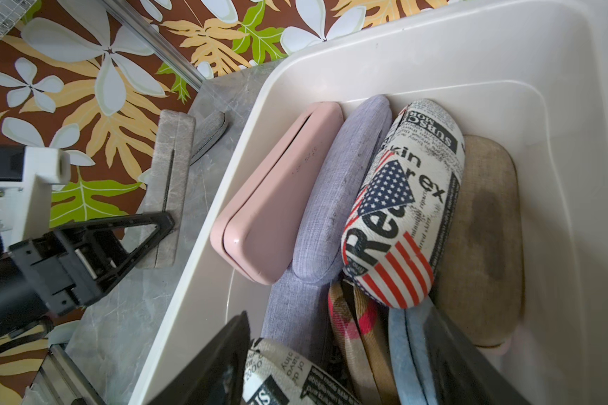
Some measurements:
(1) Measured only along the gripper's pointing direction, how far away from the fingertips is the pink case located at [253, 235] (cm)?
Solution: 6.6
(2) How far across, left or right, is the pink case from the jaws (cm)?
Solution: left 5.2
